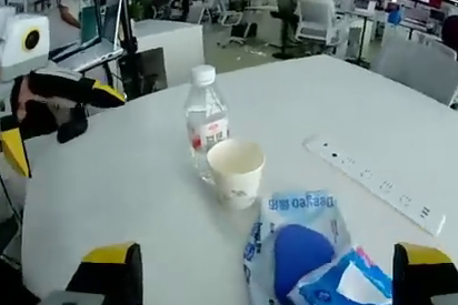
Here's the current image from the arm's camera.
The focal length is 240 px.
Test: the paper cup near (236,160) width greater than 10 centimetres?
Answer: no
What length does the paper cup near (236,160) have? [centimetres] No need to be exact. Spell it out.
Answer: ten centimetres
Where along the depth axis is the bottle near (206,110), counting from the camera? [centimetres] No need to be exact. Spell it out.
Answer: thirty centimetres
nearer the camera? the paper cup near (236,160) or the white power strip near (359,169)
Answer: the paper cup
